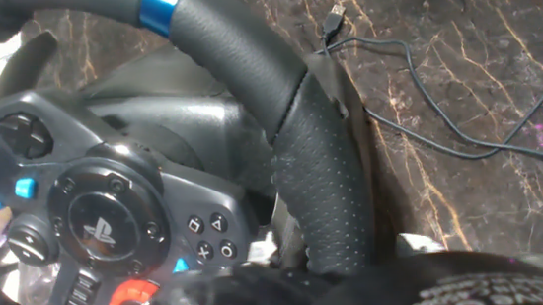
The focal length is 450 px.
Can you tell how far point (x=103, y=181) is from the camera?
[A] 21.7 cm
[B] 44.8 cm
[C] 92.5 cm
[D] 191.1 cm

[A] 21.7 cm

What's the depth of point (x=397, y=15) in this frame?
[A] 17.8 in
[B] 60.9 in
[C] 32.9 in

[A] 17.8 in

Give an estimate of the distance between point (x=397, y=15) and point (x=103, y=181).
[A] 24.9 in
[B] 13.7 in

[B] 13.7 in

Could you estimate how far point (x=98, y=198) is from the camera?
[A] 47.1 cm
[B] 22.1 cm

[B] 22.1 cm

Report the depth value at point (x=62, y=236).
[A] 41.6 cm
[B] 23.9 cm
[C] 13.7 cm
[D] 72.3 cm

[B] 23.9 cm

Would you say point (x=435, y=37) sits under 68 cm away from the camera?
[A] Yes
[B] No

[A] Yes

